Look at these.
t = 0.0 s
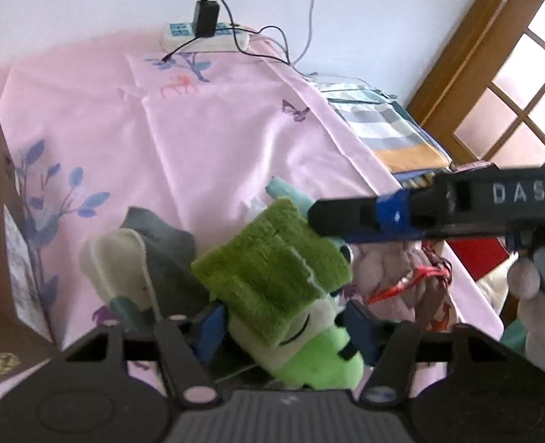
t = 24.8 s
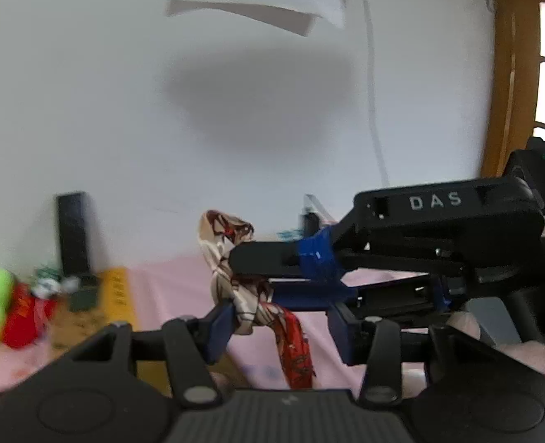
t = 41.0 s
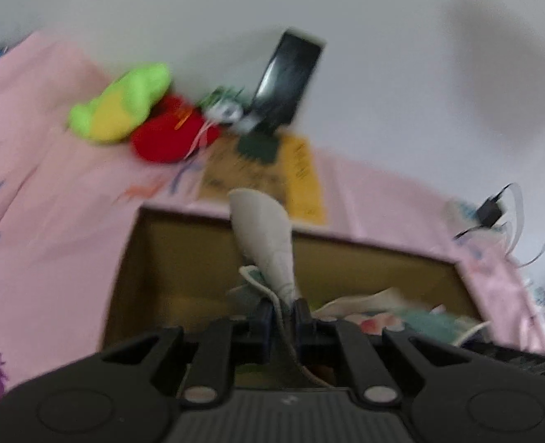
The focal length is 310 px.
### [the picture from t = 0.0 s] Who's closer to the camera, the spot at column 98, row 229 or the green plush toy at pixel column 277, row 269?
The green plush toy at pixel column 277, row 269

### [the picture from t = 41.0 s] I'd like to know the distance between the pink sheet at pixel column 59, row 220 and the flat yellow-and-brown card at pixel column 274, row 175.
308mm

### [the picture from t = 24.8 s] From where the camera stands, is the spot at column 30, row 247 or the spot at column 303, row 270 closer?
The spot at column 303, row 270

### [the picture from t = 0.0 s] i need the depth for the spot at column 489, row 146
1139mm

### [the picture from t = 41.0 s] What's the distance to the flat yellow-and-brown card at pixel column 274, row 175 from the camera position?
464mm

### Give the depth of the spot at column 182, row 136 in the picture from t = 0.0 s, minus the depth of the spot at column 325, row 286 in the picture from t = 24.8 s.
175mm

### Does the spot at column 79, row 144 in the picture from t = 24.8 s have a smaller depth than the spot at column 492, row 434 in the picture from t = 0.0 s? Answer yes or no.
No

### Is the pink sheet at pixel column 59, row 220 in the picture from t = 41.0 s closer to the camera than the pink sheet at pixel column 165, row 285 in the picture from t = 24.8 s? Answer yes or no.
Yes

